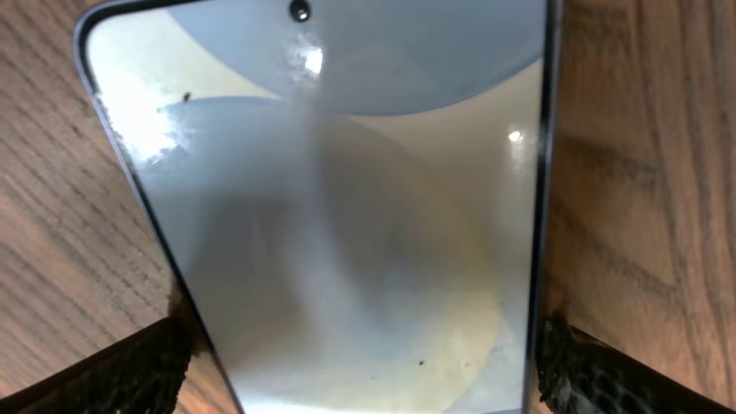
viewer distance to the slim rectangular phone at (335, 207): 7 centimetres
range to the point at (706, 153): 7 centimetres
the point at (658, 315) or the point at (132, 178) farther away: the point at (658, 315)
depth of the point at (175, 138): 6 centimetres
